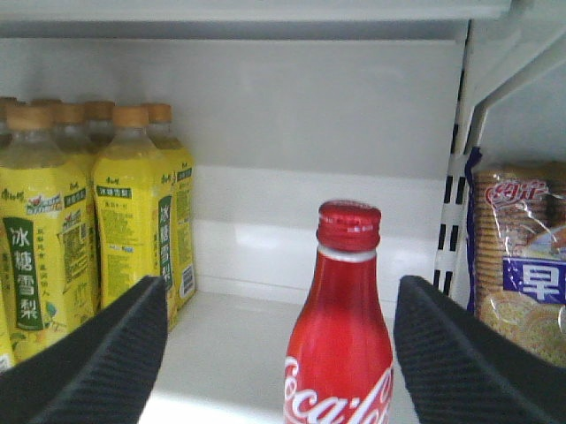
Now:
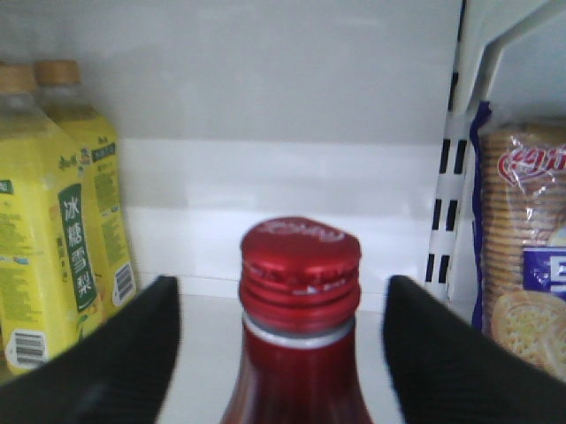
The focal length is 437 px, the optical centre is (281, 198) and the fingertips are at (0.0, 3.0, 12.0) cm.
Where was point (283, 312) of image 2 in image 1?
[341, 240]
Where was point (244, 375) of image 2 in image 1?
[316, 279]
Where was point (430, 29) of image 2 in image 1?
[437, 90]
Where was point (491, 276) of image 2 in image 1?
[480, 282]
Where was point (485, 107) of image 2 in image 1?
[476, 151]
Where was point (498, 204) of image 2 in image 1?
[485, 225]
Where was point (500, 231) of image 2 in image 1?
[487, 246]
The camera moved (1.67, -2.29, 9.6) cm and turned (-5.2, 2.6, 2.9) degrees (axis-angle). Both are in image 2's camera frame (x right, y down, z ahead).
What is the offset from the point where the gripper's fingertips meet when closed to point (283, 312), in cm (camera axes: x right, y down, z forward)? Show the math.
Same point in image 1: (341, 240)
Lens distortion: small
Corrected for the turn = (341, 240) rotated by (5.2, -2.6, -2.9) degrees = (322, 198)
Disparity in y = 198 − 312 = -114 px
Pixels from centre = 198 − 198 = 0 px
Depth = (focal length × move down − pixels from centre × move ahead) / disparity = (437 × (-2.29) − 0 × 9.6) / (-114) = (-1000.73 − 0) / (-114) = -1000.73 / (-114) = 8.8 cm
Right of the camera = (x − centre x) × depth / focal length = (283 − 281) × 8.8 / 437 = 0.0 cm
Down from the camera = (y − centre y) × depth / focal length = (312 − 198) × 8.8 / 437 = 2.3 cm
From the fingertips = (right, down, depth) − fingertips = (0.0, 2.3, 8.8) − (0.0, 3.0, 12.0) = (0.0, -0.7, -3.2) cm
Between the fingers? no
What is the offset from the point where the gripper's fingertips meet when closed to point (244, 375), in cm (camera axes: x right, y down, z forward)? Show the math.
Same point in image 1: (316, 279)
Lens distortion: small
Corrected for the turn = (316, 279) rotated by (5.2, -2.6, -2.9) degrees = (299, 237)
Disparity in y = 237 − 375 = -138 px
Pixels from centre = 237 − 198 = 39 px
Depth = (focal length × move down − pixels from centre × move ahead) / disparity = (437 × (-2.29) − 39 × 9.6) / (-138) = (-1000.73 − 374.4) / (-138) = -1375.13 / (-138) = 10.0 cm
Right of the camera = (x − centre x) × depth / focal length = (244 − 281) × 10.0 / 437 = -0.8 cm
Down from the camera = (y − centre y) × depth / focal length = (375 − 198) × 10.0 / 437 = 4.1 cm
From the fingertips = (right, down, depth) − fingertips = (-0.8, 4.1, 10.0) − (0.0, 3.0, 12.0) = (-0.8, 1.1, -2.0) cm
Between the fingers? yes
